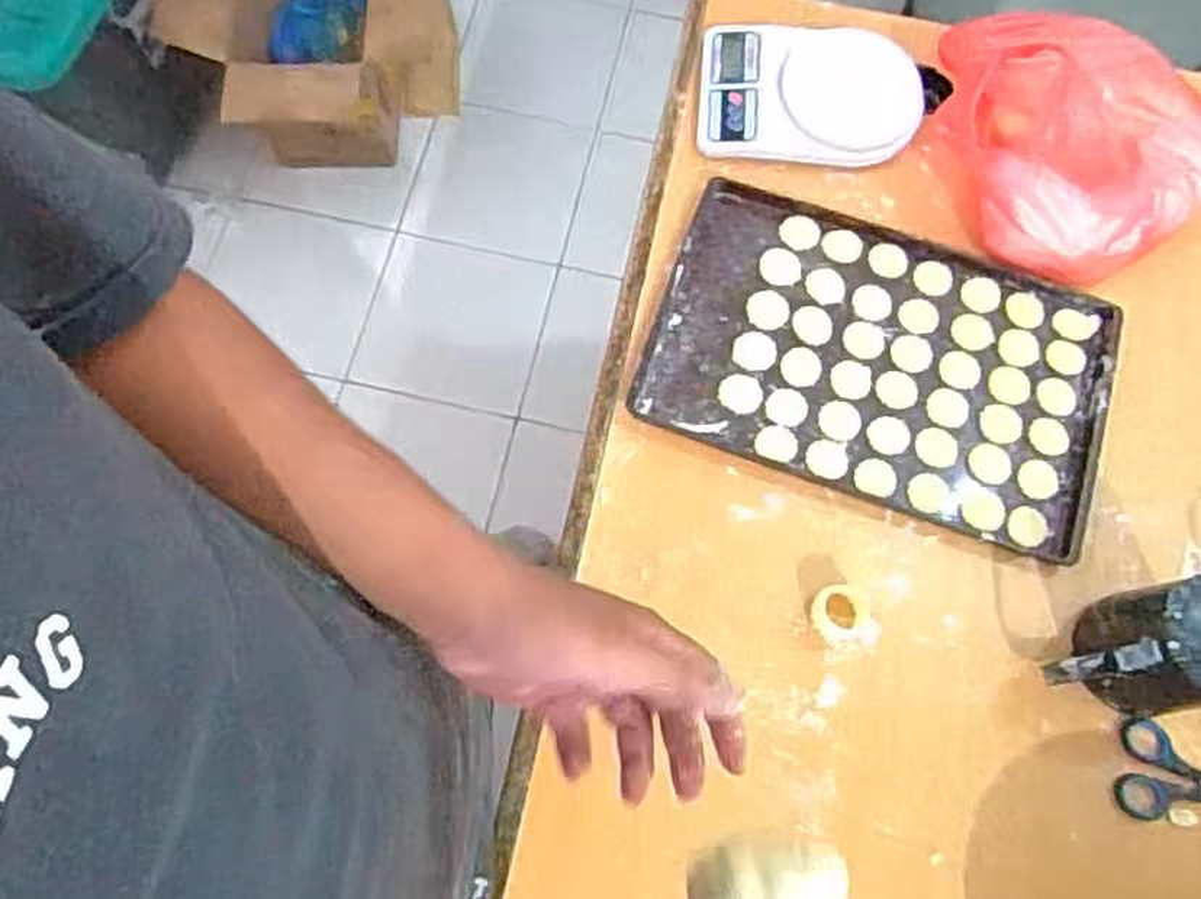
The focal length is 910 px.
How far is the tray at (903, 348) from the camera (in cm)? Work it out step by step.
Edge pixels: (664, 292), (1103, 441)
True span ≈ 39.2 cm
Apparent span = √((1103 - 664)² + (441 - 292)²) = 464 px
Distance from the camera = focal length × true span / apparent span = 910 × 39.2 / 464 = 76.9 cm
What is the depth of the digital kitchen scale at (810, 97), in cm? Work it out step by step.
Edge pixels: (699, 91), (925, 103)
True span ≈ 20.9 cm
Apparent span = √((925 - 699)² + (103 - 91)²) = 226 px
Distance from the camera = focal length × true span / apparent span = 910 × 20.9 / 226 = 84.2 cm
